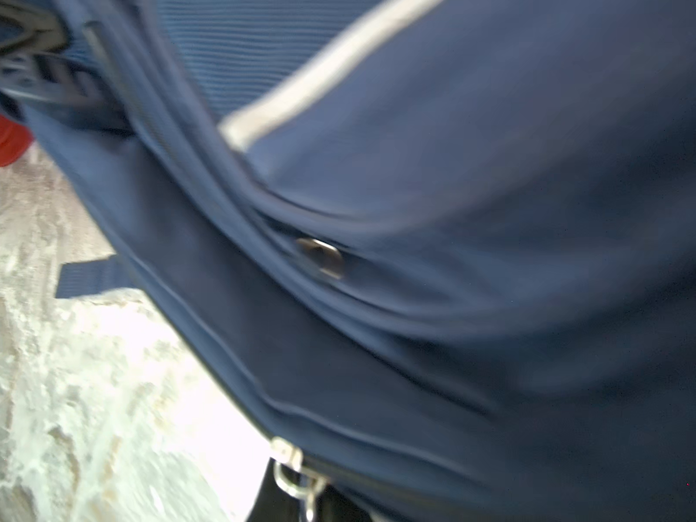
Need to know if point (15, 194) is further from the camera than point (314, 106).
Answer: yes
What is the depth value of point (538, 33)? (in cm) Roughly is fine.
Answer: 7 cm
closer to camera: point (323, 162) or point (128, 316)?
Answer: point (323, 162)
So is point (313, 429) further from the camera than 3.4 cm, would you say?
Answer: yes
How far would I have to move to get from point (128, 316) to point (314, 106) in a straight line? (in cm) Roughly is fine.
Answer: 18 cm
